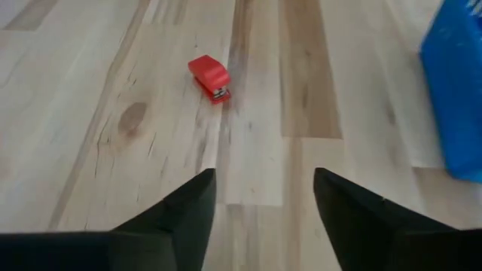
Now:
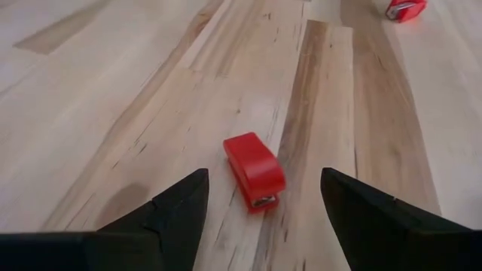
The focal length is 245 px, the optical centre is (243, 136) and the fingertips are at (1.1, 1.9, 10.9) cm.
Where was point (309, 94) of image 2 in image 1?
[245, 26]
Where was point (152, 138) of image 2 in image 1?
[138, 74]
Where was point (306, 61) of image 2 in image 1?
[241, 0]
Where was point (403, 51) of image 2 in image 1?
out of view
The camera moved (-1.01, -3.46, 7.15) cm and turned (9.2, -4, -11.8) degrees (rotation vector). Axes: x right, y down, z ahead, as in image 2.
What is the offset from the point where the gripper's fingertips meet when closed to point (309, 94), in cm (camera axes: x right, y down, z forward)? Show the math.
Match in image 1: (245, 26)
Lens distortion: small
Without the rotation = (245, 26) rotated by (-9.2, 4, 11.8) degrees = (279, 74)
Disparity in x = 279 − 309 = -30 px
Pixels from centre = 279 − 243 = 36 px
Depth = (focal length × move right − pixels from centre × move ahead) ÷ disparity = (245 × (-1.01) − 36 × 7.15) ÷ (-30) = (-247.45 − 257.4) ÷ (-30) = -504.85 ÷ (-30) = 16.8 cm
Right of the camera = (x − centre x) × depth ÷ focal length = (309 − 243) × 16.8 ÷ 245 = 4.5 cm
Down from the camera = (y − centre y) × depth ÷ focal length = (94 − 136) × 16.8 ÷ 245 = -2.9 cm
Offset = (right, down, depth) − fingertips = (4.5, -2.9, 16.8) − (1.1, 1.9, 10.9) = (3.4, -4.8, 5.9) cm
Is that point where the fingertips would close? no
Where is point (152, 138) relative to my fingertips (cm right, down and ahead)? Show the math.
Match in image 1: (138, 74)
Lens distortion: small
Without the rotation = (138, 74) rotated by (-9.2, 4, 11.8) degrees = (171, 98)
Disparity in y = 98 − 138 = -40 px
Pixels from centre = 98 − 136 = -38 px
Depth = (focal length × move down − pixels from centre × move ahead) ÷ disparity = (245 × (-3.46) − (-38) × 7.15) ÷ (-40) = (-847.7 − (-271.7)) ÷ (-40) = -576 ÷ (-40) = 14.4 cm
Right of the camera = (x − centre x) × depth ÷ focal length = (152 − 243) × 14.4 ÷ 245 = -5.3 cm
Down from the camera = (y − centre y) × depth ÷ focal length = (138 − 136) × 14.4 ÷ 245 = 0.1 cm
Offset = (right, down, depth) − fingertips = (-5.3, 0.1, 14.4) − (1.1, 1.9, 10.9) = (-6.4, -1.8, 3.5) cm
Is that point where the fingertips would close? no
